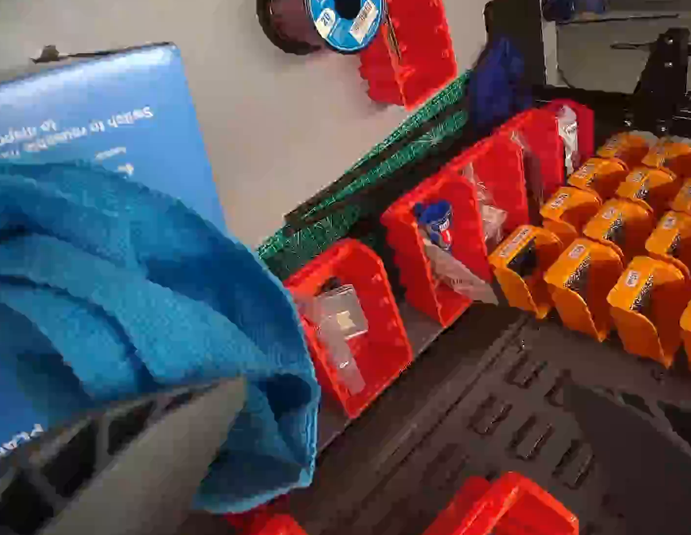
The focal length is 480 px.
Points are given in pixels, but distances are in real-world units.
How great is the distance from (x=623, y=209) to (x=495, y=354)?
0.260 m

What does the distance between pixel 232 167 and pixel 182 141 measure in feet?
0.934

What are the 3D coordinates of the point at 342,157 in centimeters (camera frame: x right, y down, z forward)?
(-0.6, -13.8, 59.5)

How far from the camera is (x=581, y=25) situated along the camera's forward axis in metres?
2.033

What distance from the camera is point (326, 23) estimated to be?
42.8 cm

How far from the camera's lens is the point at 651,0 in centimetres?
181.4

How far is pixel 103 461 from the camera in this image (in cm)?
7.5

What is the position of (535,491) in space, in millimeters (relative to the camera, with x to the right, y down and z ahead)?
(109, 133, 262)

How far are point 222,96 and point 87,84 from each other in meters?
0.296

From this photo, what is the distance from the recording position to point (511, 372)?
1.717 feet

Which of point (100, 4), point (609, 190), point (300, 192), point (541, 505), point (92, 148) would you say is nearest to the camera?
point (92, 148)

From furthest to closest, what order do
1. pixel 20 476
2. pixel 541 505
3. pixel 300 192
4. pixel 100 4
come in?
pixel 300 192 > pixel 100 4 > pixel 541 505 > pixel 20 476

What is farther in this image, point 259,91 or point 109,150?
point 259,91

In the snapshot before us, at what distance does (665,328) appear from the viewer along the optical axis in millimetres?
475

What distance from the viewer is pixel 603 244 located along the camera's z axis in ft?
1.756

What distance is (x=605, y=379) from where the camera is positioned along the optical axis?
47.4cm

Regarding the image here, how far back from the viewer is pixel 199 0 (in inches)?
16.89

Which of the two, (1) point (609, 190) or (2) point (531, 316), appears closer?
(2) point (531, 316)

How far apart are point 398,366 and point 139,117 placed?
1.288ft

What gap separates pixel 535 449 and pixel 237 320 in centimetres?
38.1

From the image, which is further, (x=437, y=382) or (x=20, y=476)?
(x=437, y=382)

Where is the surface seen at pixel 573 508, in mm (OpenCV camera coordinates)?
(198, 217, 386)

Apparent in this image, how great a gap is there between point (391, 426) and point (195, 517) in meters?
0.217
